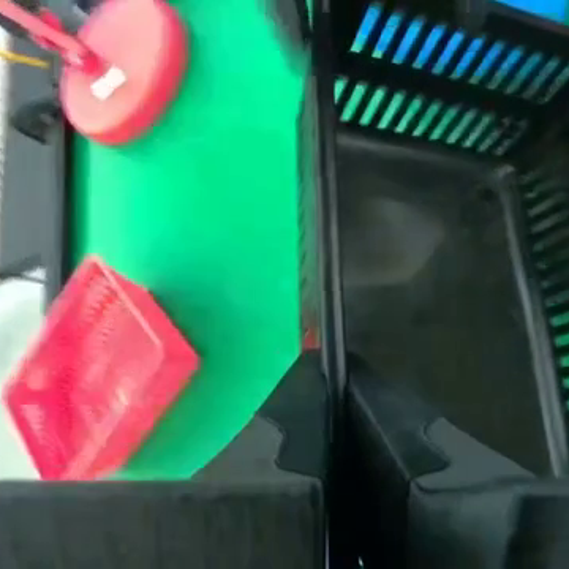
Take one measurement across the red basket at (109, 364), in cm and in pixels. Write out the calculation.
True size ~ 11.8 cm
Edges: (34, 342), (152, 425)
Apparent size = sqrt((152 - 34)**2 + (425 - 342)**2) = 144 px
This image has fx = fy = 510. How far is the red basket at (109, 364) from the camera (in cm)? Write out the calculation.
Depth = focal length * true size / apparent size = 510 * 11.8 / 144 = 41.8 cm
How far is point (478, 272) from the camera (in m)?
0.187
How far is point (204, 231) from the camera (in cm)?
41.4
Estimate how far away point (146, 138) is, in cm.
47.4
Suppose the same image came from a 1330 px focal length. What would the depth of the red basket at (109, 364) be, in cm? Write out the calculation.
Depth = focal length * true size / apparent size = 1330 * 11.8 / 144 = 109.0 cm
